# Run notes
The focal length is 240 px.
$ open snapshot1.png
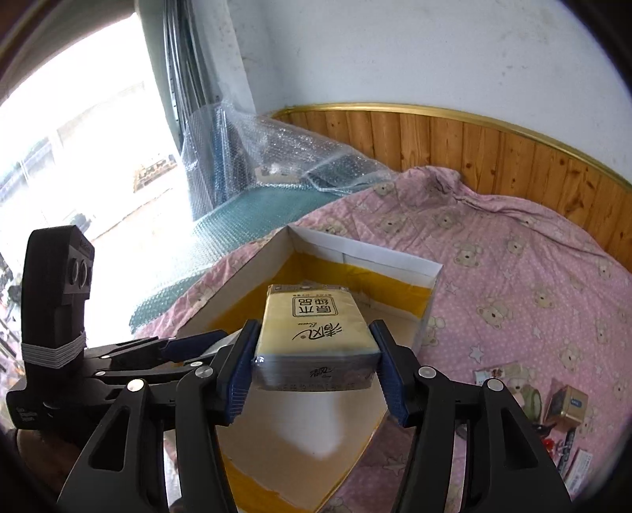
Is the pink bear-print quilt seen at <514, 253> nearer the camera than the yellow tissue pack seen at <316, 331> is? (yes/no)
No
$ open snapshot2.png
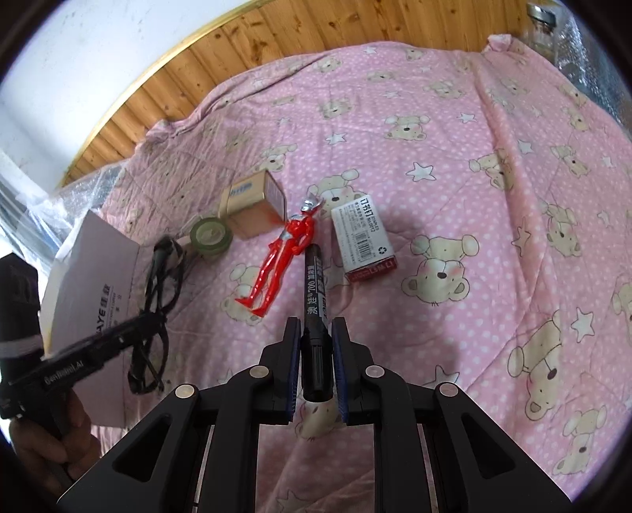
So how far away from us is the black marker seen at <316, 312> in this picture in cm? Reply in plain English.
11.6 cm from the camera.
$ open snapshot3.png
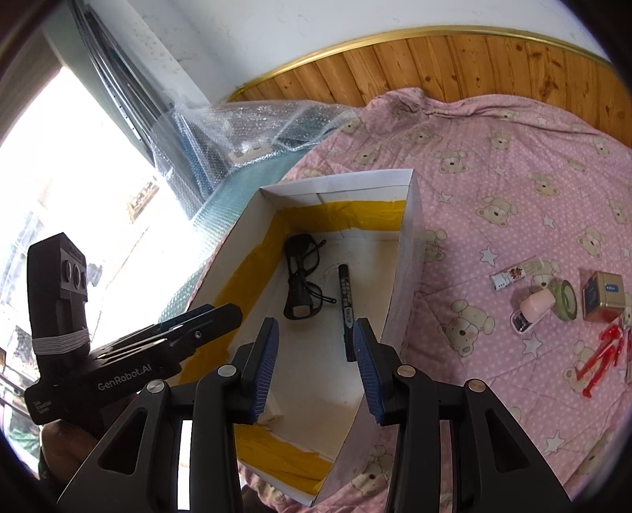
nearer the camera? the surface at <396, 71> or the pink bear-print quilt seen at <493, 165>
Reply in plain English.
Pretty sure it's the pink bear-print quilt seen at <493, 165>.
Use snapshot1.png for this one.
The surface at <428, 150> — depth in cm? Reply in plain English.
53.9 cm or so.
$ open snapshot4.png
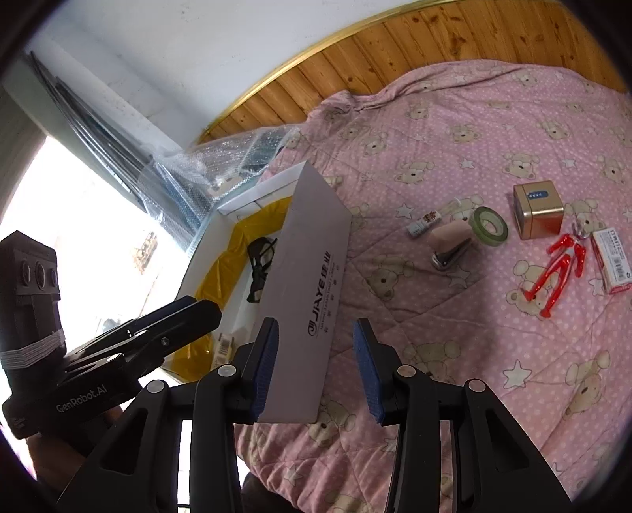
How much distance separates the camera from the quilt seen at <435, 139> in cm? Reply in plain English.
Approximately 35.0 cm.
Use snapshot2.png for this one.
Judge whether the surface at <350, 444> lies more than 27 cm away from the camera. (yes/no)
No
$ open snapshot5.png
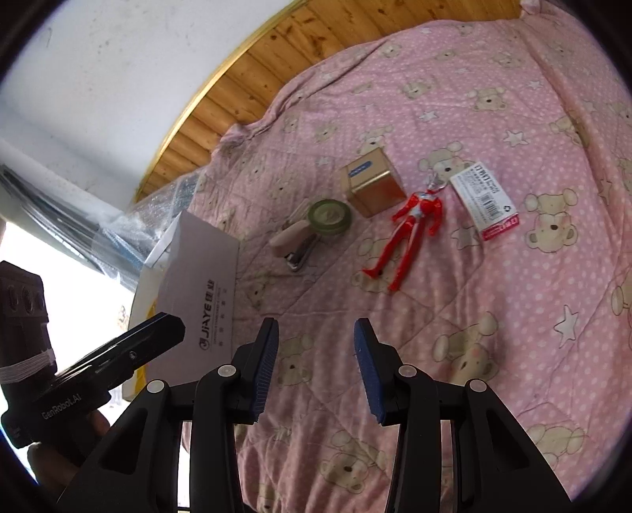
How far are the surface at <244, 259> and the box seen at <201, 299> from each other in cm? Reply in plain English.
That's roughly 10.4 cm.
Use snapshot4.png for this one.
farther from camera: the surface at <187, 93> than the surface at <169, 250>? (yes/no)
No
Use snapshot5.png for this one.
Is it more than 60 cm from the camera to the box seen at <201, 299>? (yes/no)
No
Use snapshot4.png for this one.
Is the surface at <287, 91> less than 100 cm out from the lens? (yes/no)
Yes
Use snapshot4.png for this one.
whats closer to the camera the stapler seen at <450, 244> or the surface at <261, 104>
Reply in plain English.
The stapler seen at <450, 244> is the nearer one.
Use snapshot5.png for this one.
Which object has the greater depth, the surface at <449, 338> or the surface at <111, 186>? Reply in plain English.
It's the surface at <111, 186>.
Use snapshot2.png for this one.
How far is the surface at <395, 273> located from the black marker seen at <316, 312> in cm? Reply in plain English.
Roughly 8.6 cm.
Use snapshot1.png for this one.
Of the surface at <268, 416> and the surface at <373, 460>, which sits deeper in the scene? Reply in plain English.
The farther one is the surface at <268, 416>.
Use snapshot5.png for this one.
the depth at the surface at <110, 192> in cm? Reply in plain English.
77.3 cm.
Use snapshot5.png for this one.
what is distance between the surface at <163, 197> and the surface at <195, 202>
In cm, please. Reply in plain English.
~29.4 cm
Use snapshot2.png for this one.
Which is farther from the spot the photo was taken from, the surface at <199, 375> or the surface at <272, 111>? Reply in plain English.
Probably the surface at <272, 111>.
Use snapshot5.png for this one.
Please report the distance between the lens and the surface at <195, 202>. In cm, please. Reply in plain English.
Looks like 62.8 cm.
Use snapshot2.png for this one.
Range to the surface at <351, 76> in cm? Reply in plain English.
35.0 cm.
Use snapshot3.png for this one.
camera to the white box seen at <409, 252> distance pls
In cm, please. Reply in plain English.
Roughly 19.3 cm from the viewpoint.
